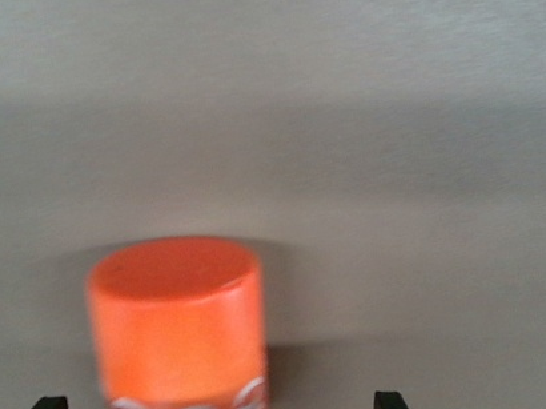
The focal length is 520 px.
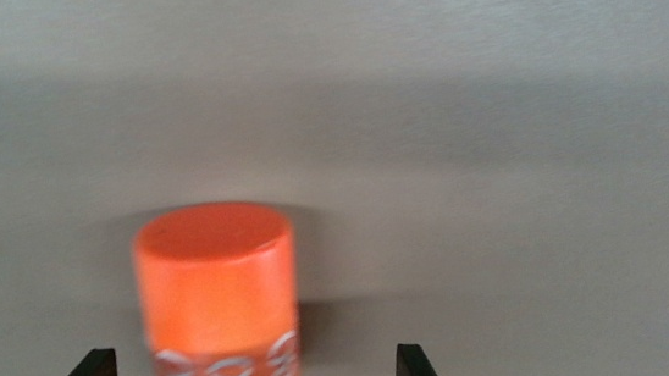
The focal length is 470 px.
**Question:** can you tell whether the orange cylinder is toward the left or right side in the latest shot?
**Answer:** Left.

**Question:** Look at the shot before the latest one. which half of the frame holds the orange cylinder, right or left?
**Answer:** Left.

